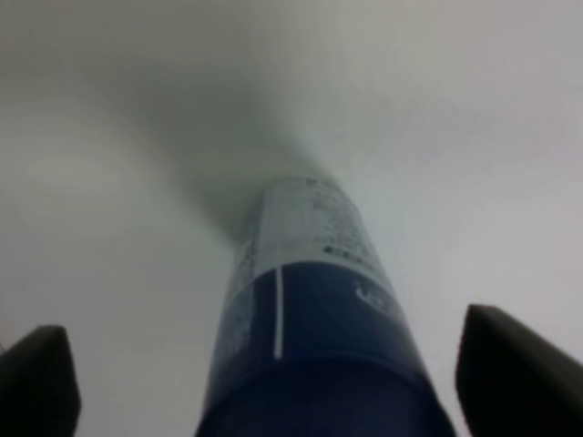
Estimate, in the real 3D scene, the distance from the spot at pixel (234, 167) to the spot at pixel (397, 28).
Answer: ~8.5 centimeters
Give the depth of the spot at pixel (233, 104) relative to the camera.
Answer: ~22.7 centimeters
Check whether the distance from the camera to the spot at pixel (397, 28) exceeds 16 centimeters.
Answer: yes
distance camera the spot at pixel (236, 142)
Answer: ~23.2 centimeters
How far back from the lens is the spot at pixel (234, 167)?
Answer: ~23.5 centimeters
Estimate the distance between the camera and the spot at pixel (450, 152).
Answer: ~23.4 centimeters
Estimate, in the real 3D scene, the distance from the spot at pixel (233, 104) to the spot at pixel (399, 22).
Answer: ~7.3 centimeters
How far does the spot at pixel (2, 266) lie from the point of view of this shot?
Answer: ~24.6 centimeters
